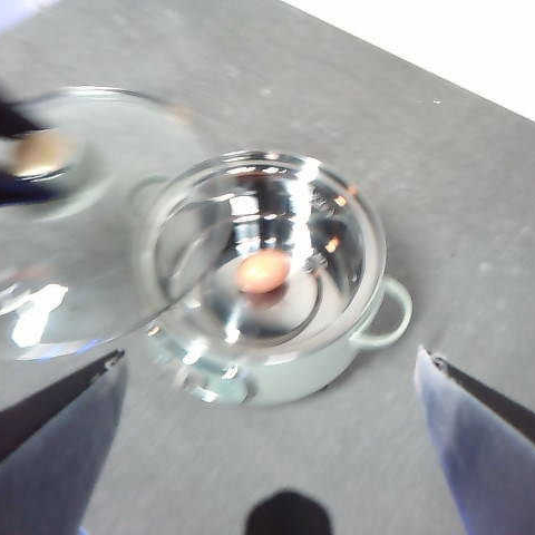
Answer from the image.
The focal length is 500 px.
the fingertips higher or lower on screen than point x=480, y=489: Higher
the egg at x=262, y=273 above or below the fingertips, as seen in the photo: Above
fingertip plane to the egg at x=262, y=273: 36.7 centimetres
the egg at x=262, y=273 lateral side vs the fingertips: Left
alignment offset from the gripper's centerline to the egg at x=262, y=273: 1.9 centimetres left, then 12.4 centimetres down
